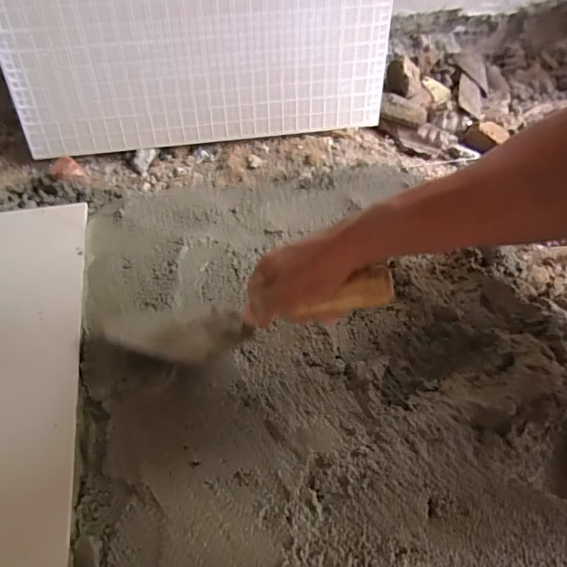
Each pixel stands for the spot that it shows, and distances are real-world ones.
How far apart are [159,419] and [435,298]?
349 mm

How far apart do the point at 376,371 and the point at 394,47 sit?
0.738 m

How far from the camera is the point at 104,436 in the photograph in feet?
1.357

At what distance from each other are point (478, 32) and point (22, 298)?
976mm

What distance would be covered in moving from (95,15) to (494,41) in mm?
777

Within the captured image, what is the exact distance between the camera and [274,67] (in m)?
0.721

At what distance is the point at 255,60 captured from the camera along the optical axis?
708 mm

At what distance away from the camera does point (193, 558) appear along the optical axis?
35.0 cm

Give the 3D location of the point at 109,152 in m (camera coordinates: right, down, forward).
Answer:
(-0.300, -0.222, 0.732)

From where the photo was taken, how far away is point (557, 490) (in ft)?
1.339

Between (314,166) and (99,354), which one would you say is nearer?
(99,354)

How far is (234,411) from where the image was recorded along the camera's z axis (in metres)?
0.437

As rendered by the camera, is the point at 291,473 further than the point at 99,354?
No

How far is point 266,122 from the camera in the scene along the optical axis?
0.762 meters

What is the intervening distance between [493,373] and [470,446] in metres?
0.080

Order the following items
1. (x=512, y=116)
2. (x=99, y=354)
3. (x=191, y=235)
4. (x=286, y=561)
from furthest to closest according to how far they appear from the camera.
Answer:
(x=512, y=116) > (x=191, y=235) > (x=99, y=354) > (x=286, y=561)

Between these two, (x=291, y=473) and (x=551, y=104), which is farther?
(x=551, y=104)

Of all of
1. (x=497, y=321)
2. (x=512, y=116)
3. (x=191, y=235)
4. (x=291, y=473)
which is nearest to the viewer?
(x=291, y=473)

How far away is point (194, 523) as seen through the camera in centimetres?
36.7

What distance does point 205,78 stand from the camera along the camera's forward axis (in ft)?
2.308

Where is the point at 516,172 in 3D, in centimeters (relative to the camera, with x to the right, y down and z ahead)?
(15.1, -7.2, 30.0)

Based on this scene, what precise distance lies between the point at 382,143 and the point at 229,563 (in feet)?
2.344

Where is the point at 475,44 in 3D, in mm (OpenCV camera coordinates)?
(388, -485, 953)
